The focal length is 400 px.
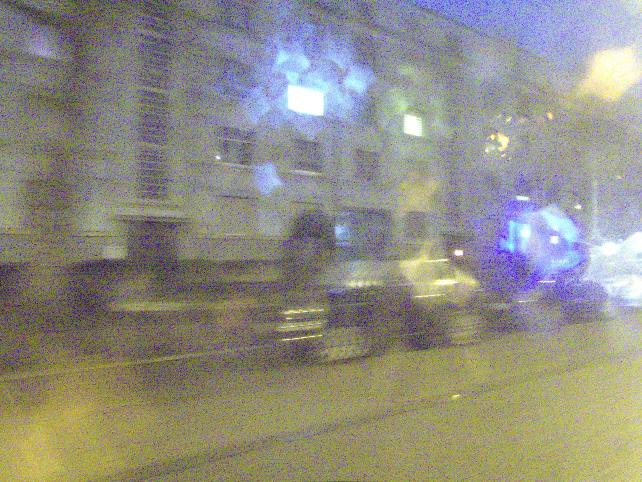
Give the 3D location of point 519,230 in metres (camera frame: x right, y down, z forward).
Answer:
(14.65, -0.77, 28.28)

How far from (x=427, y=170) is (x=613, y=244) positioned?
2287cm

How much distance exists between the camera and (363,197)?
70.5ft

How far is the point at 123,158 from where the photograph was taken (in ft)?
53.5

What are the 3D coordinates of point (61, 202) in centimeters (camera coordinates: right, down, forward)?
(-519, -74, 826)

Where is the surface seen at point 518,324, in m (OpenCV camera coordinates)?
(4.04, 1.63, 7.84)

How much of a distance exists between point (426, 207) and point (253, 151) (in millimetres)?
10914

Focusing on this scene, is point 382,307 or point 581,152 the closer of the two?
point 382,307

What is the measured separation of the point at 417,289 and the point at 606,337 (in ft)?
11.8

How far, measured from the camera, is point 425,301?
599 centimetres

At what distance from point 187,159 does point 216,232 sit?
320 cm

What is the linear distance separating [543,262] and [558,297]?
1751 mm

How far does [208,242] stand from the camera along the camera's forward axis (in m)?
17.6

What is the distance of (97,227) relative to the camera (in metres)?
15.7

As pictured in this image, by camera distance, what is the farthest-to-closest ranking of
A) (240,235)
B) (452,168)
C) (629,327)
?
(452,168) > (240,235) > (629,327)

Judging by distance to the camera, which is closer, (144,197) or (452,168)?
(144,197)

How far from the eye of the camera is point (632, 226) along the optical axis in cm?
3596

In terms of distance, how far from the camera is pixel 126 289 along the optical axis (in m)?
9.80

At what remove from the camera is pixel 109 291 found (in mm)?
9594

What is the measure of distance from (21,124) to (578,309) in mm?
18366

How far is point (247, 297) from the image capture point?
10.9 meters

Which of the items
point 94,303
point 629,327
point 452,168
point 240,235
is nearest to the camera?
point 629,327

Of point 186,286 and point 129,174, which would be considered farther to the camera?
point 129,174
